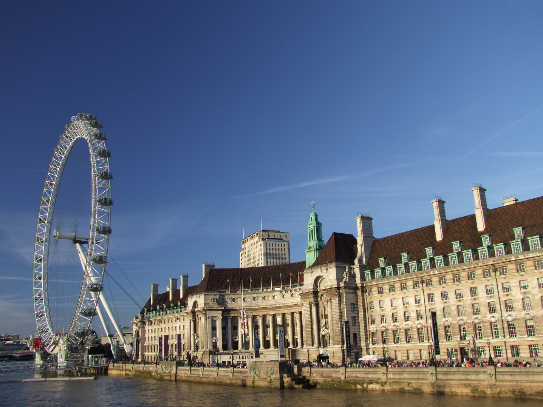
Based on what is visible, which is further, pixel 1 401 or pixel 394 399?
pixel 1 401

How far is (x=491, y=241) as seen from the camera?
68205 millimetres

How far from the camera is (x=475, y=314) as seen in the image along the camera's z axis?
66866 millimetres

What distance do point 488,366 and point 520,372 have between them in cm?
356

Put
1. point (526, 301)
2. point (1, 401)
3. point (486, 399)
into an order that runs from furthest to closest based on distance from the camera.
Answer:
point (1, 401), point (526, 301), point (486, 399)

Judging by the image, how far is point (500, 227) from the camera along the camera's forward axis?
69.0 metres

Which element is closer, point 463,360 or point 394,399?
point 394,399

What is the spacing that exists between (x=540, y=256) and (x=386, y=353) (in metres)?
28.8

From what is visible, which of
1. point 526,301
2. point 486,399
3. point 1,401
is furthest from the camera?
point 1,401

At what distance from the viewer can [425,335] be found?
73.2 m

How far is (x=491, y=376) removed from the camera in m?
48.0

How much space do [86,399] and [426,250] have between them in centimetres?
5401

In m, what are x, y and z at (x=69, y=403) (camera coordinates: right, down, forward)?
(-26.67, 26.48, 66.90)

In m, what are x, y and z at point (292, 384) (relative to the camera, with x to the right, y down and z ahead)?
(2.89, 24.66, 68.19)

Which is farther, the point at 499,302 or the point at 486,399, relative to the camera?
the point at 499,302

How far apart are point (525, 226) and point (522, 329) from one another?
43.5ft

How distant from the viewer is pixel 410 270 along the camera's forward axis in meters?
78.0

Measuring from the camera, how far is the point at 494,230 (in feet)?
228

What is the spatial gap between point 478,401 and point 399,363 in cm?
2145

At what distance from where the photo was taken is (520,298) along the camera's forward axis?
62.1 metres

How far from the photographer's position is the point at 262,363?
7334cm

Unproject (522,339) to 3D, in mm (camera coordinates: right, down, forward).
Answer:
(30499, 16585, 60758)

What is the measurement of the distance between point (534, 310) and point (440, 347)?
14.8 meters
